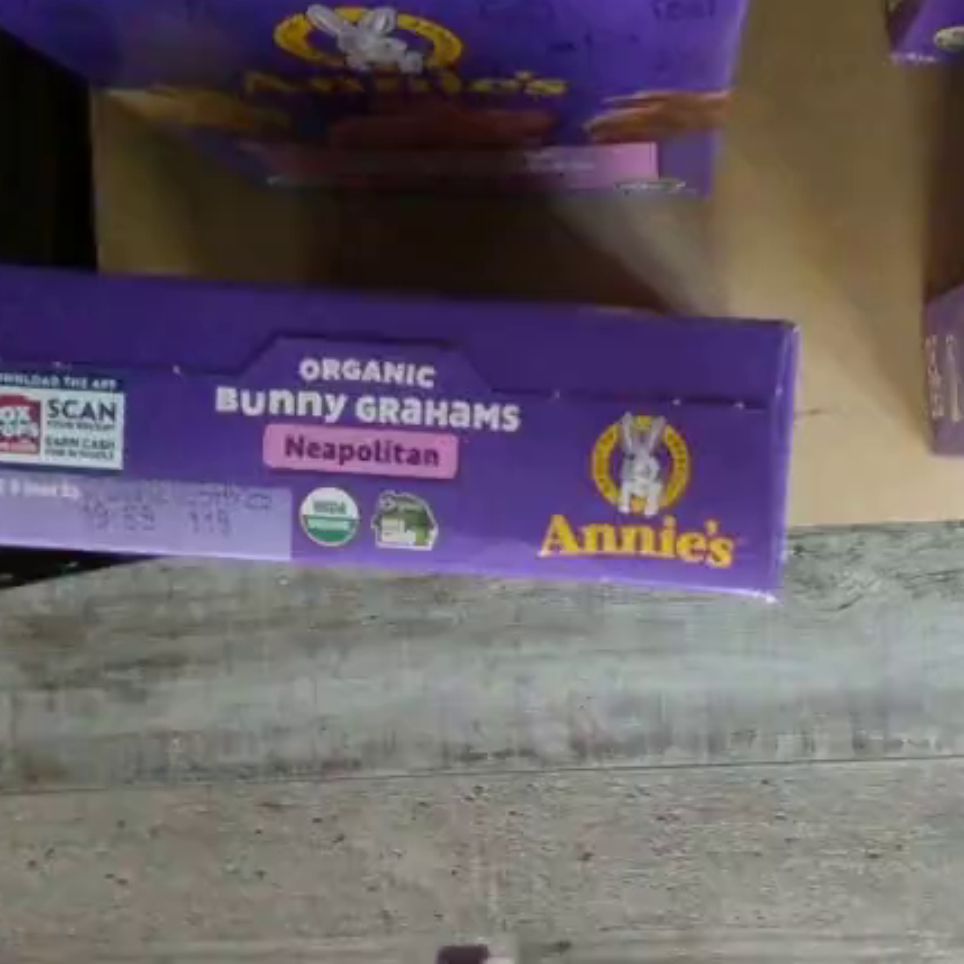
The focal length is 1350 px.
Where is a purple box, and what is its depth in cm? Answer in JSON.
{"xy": [365, 37], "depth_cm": 24.7}
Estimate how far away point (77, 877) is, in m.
0.50
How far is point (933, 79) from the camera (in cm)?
41.3
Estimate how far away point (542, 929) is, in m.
0.49
